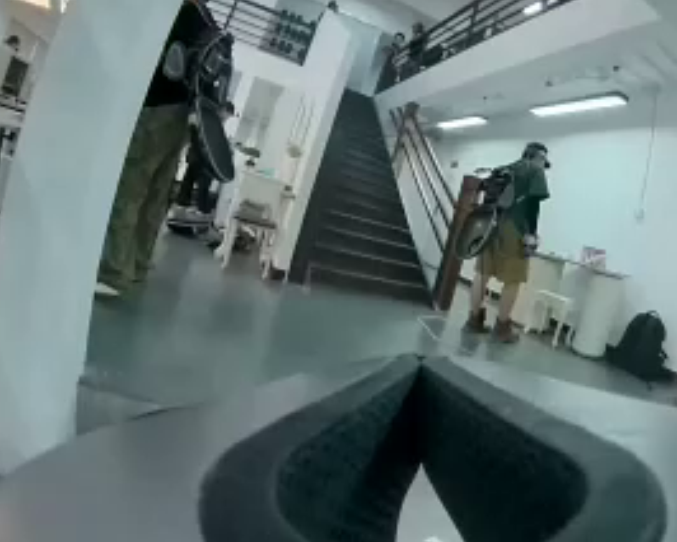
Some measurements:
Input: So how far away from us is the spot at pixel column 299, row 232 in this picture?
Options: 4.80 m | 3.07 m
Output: 3.07 m
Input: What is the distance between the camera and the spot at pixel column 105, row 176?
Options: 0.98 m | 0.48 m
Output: 0.98 m
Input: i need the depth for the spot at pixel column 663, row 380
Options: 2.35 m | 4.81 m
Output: 2.35 m
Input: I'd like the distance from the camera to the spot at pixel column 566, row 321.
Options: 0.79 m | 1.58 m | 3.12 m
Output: 3.12 m
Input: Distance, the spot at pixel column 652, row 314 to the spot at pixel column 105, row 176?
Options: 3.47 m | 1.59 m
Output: 3.47 m
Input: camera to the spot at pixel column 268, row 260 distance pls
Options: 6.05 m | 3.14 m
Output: 3.14 m
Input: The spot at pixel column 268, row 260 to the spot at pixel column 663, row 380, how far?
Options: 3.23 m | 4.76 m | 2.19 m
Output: 3.23 m
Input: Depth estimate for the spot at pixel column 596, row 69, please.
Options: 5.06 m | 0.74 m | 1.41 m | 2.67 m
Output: 2.67 m
